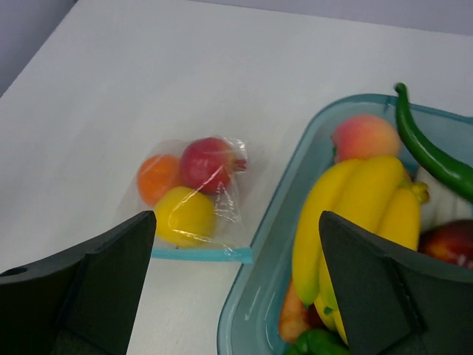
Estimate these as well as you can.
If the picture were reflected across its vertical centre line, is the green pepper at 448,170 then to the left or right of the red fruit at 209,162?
left
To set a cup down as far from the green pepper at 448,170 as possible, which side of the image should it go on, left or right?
left
